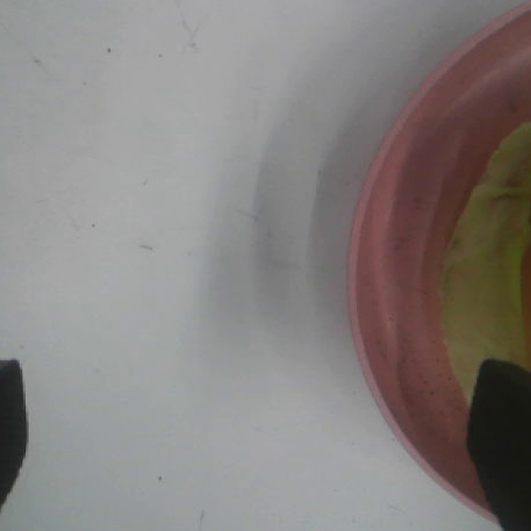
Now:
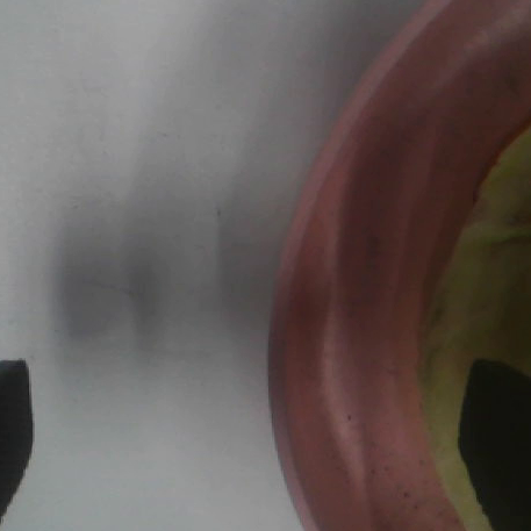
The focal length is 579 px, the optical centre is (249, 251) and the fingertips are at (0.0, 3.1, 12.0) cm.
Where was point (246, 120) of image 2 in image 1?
[343, 115]
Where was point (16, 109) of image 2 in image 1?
[207, 97]
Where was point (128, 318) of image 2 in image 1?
[253, 236]
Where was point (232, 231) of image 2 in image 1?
[326, 187]
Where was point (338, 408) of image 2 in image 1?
[384, 311]
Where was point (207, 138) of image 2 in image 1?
[317, 125]
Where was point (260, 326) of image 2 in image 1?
[340, 252]
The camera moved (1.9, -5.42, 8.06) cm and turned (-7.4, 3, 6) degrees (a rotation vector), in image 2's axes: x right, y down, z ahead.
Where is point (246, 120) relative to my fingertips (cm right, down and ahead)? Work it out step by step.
Match in image 1: (343, 115)
Lens distortion: small
With the camera's turn undone = (343, 115) rotated by (7.4, -3, -6) degrees = (296, 27)
Shift in y = 27 - 120 = -93 px
Pixels from centre = 27 - 251 = -224 px
Depth = (focal length * move down - pixels from centre * move ahead) / shift = (579 * (-5.42) - (-224) * 8.06) / (-93) = (-3138.18 - (-1805.44)) / (-93) = -1332.74 / (-93) = 14.3 cm
Right of the camera = (x - centre x) * depth / focal length = (246 - 249) * 14.3 / 579 = -0.1 cm
Down from the camera = (y - centre y) * depth / focal length = (120 - 251) * 14.3 / 579 = -3.2 cm
Offset = (right, down, depth) - fingertips = (-0.1, -3.2, 14.3) - (0.0, 3.1, 12.0) = (-0.1, -6.3, 2.3) cm
Between the fingers? no
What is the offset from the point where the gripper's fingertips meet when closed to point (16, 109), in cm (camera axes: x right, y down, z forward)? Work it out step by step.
Match in image 1: (207, 97)
Lens distortion: small
With the camera's turn undone = (207, 97) rotated by (7.4, -3, -6) degrees = (153, 20)
Shift in x = 153 - 16 = 137 px
Pixels from centre = 153 - 249 = -96 px
Depth = (focal length * move right - pixels from centre * move ahead) / shift = (579 * 1.9 - (-96) * 8.06) / 137 = (1100.1 - (-773.76)) / 137 = 1873.86 / 137 = 13.7 cm
Right of the camera = (x - centre x) * depth / focal length = (16 - 249) * 13.7 / 579 = -5.5 cm
Down from the camera = (y - centre y) * depth / focal length = (109 - 251) * 13.7 / 579 = -3.4 cm
Offset = (right, down, depth) - fingertips = (-5.5, -3.4, 13.7) - (0.0, 3.1, 12.0) = (-5.5, -6.5, 1.7) cm
Between the fingers? no
